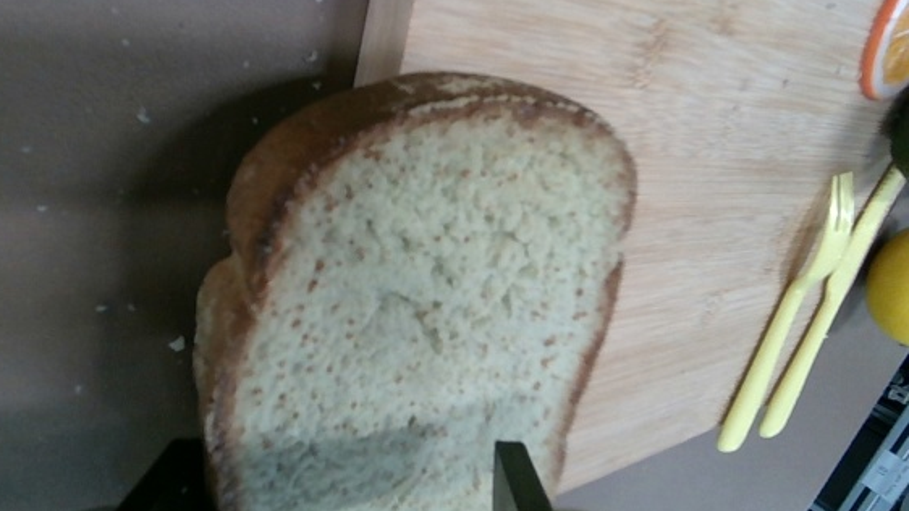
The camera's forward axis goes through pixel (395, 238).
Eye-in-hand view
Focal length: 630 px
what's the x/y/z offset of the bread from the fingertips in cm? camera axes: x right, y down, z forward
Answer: (1.3, -4.4, -3.2)
